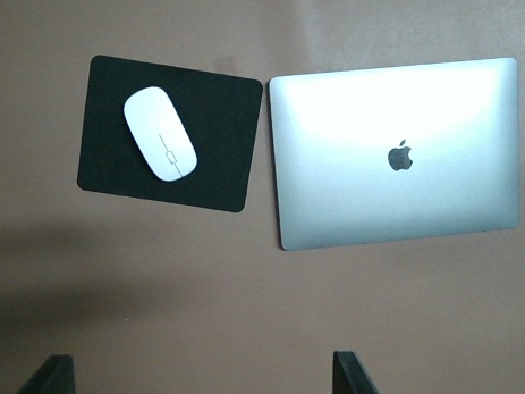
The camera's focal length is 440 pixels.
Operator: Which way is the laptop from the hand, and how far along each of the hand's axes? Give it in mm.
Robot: Right 206mm, then up 83mm, then forward 378mm
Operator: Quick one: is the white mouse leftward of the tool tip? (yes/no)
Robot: Yes
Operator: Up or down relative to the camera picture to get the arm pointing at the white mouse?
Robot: Up
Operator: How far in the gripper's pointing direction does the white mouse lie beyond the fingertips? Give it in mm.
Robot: 352mm
